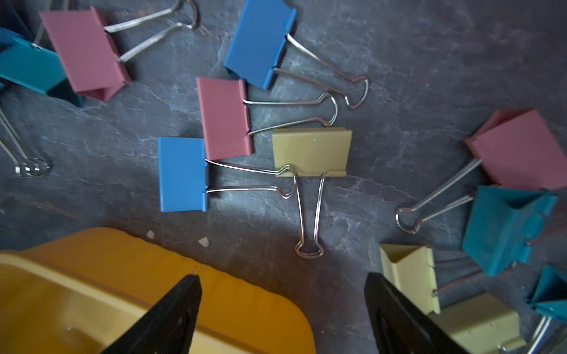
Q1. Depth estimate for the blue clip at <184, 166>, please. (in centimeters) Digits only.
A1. 14.8

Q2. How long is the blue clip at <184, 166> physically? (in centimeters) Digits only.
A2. 5.2

